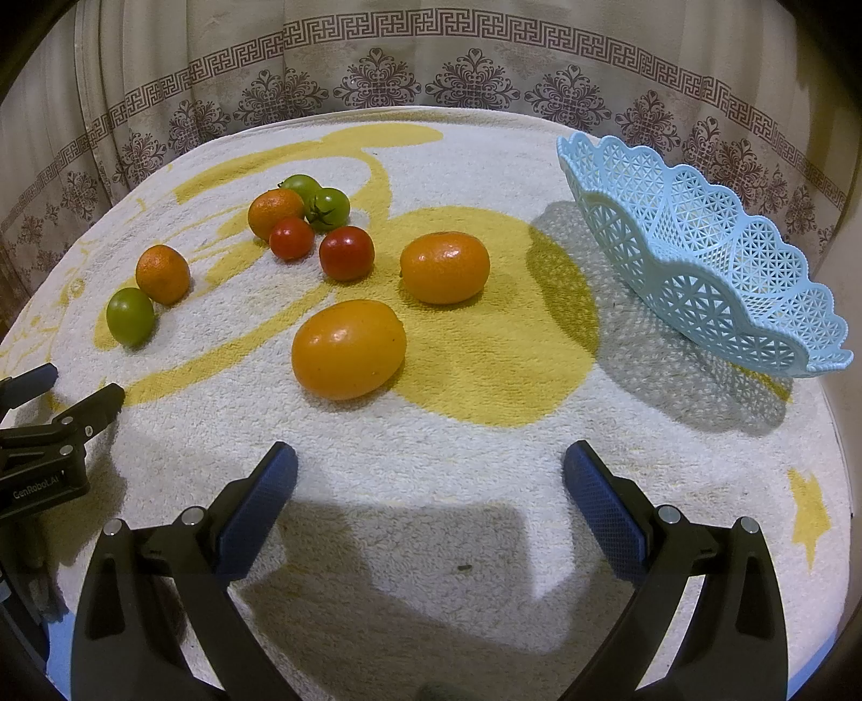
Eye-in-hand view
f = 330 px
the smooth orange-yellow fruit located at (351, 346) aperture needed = 4.3 cm
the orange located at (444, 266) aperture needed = 4.0 cm
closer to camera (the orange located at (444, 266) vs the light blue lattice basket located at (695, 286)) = The light blue lattice basket
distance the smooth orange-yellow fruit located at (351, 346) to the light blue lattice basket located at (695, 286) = 11.8 cm
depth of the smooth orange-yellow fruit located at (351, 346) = 10.9 cm
